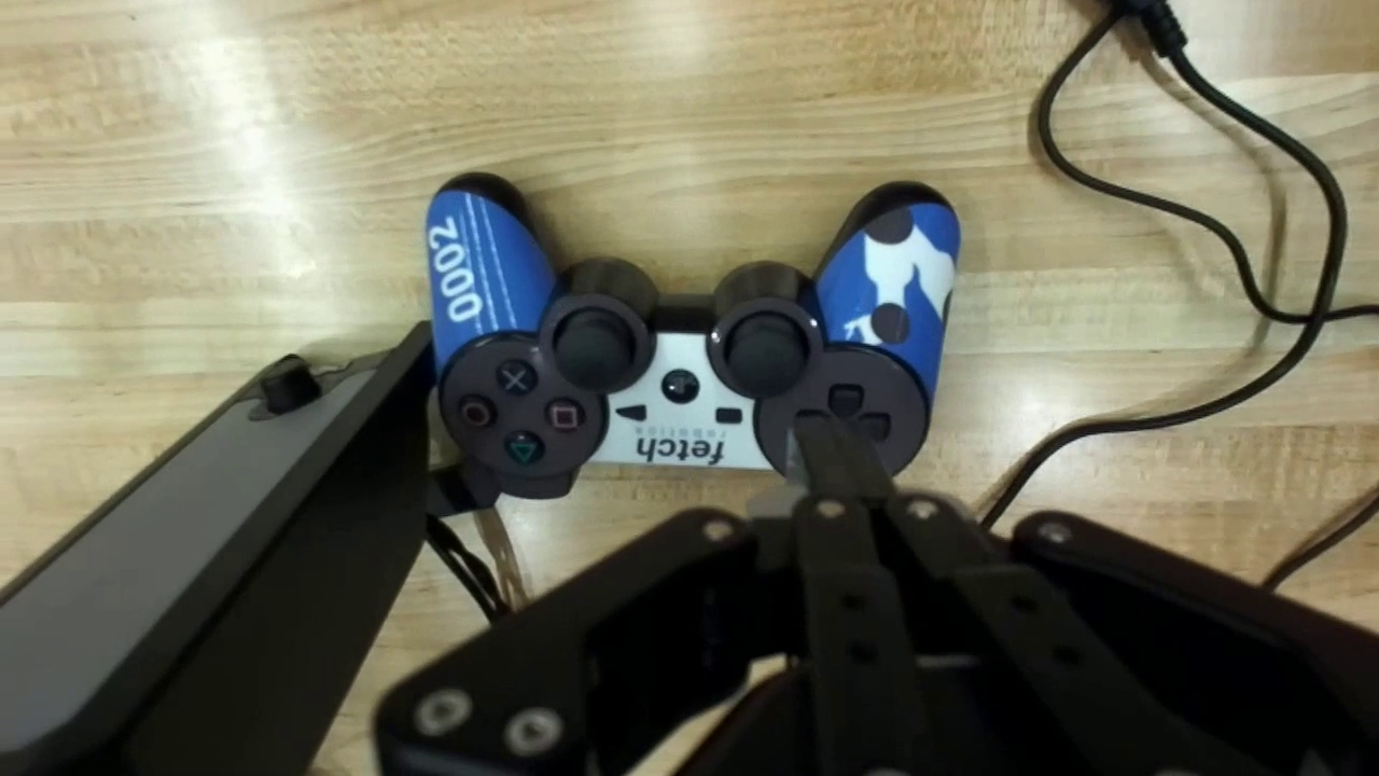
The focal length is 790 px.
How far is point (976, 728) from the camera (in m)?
0.09
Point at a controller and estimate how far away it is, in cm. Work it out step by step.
Pixel: (596, 370)
Edges: (433, 333), (941, 345)
Span in the image = √((941 - 433)² + (345 - 333)²) = 508 px
True span ≈ 13.9 cm
Depth = focal length × true span / span in the image = 790 × 13.9 / 508 = 21.6 cm
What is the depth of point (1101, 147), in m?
0.23
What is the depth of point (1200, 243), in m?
0.24
